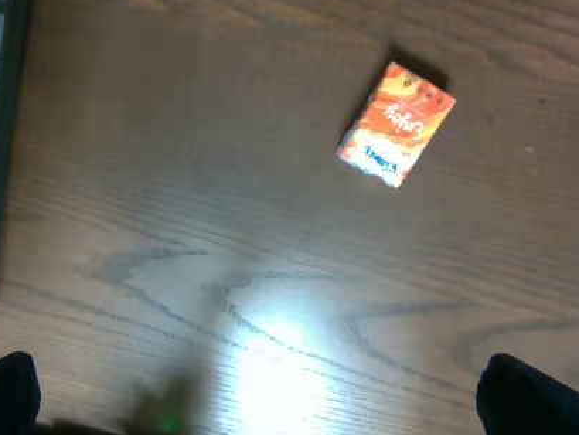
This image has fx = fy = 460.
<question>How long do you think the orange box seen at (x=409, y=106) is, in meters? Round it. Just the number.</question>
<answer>0.07</answer>
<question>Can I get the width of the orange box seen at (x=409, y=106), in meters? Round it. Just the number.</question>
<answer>0.05</answer>
